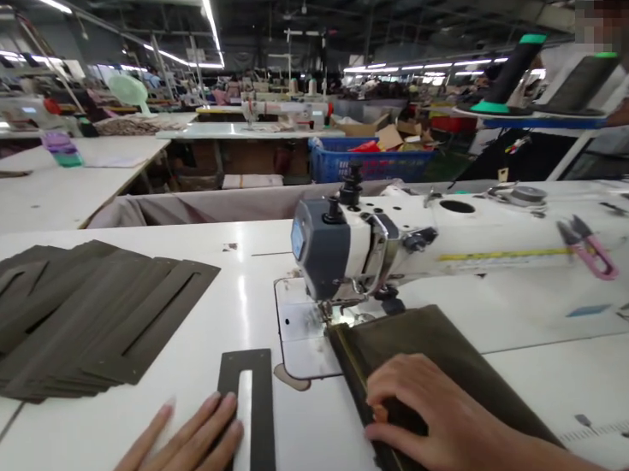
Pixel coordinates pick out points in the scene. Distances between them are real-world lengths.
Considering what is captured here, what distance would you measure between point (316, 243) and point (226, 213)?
0.791m

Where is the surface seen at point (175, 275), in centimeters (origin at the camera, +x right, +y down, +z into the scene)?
(-21.0, 8.1, 40.1)

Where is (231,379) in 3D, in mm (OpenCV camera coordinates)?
(-88, 202, 288)

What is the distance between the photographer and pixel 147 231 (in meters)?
0.559

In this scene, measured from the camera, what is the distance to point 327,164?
1.418 meters

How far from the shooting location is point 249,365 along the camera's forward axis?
0.301 metres

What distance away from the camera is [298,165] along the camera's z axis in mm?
2206

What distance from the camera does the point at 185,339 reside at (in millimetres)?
327

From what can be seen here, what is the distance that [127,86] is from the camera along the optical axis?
82.69 inches

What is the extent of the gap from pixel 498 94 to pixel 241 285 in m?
0.579

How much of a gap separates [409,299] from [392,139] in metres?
1.375

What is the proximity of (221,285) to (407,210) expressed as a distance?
1.034 ft

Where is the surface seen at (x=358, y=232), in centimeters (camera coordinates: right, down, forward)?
(3.4, -0.3, 20.7)

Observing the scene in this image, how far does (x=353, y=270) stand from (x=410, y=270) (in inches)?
2.14

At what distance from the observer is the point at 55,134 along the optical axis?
0.961 m

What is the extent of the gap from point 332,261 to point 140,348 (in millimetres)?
271

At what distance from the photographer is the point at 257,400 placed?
0.891ft

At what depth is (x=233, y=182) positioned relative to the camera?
5.064 feet
